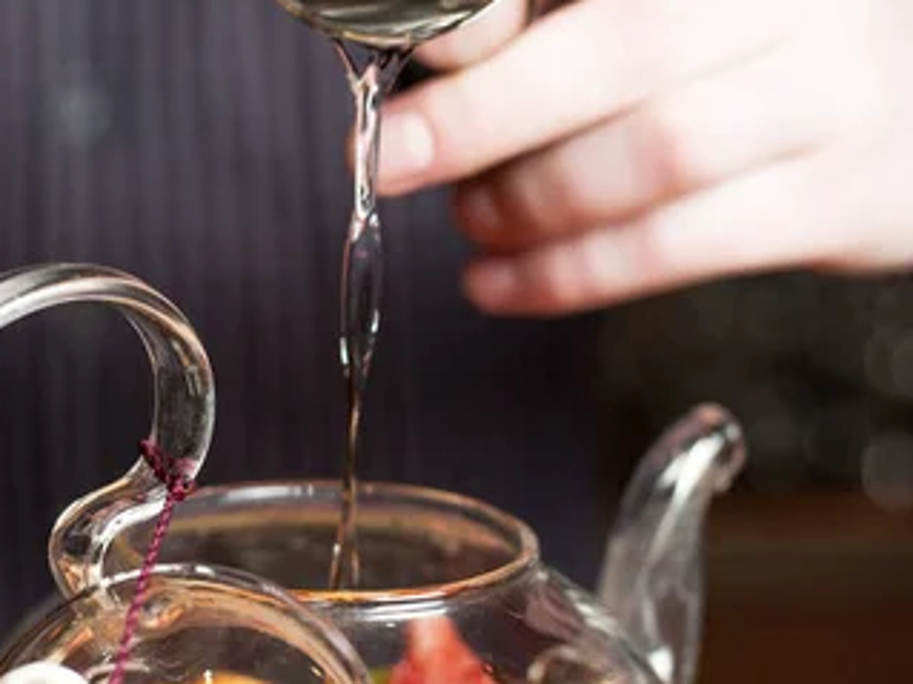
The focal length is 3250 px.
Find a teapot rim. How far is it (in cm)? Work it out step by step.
Position in the image: (370, 499)
Edge pixels: (135, 513), (539, 559)
Size in pixels = sqrt((539 - 135)**2 + (559 - 513)**2) = 407 px
Actual size ~ 8.6 cm
Distance = focal length * actual size / size in pixels = 3250 * 8.6 / 407 = 68.7 cm
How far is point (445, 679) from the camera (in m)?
0.64
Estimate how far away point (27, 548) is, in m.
0.99
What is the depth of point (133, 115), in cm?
98.2
